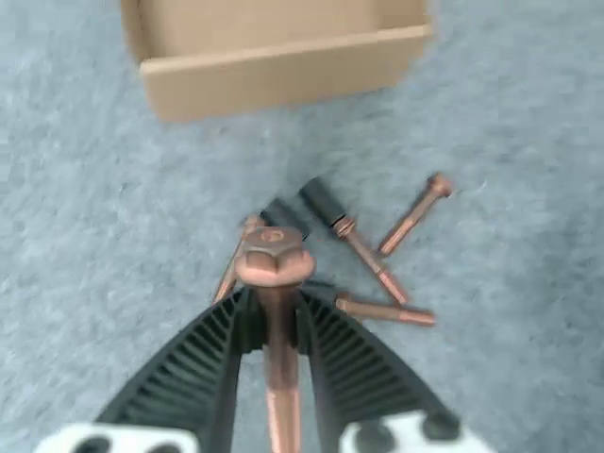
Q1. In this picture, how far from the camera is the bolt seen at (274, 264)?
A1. 0.123 m

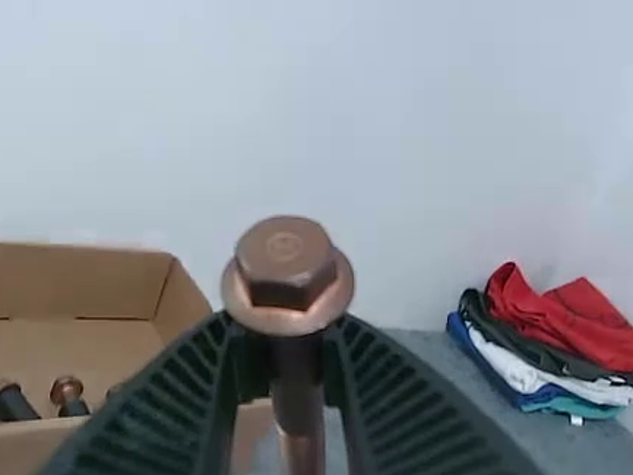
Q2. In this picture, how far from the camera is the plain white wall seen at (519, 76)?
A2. 0.671 m

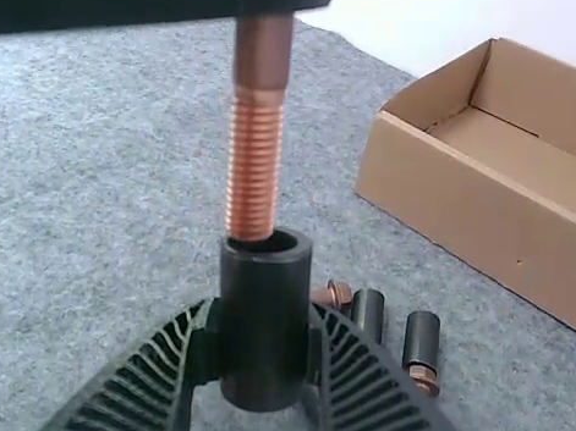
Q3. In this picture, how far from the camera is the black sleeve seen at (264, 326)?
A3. 0.120 m

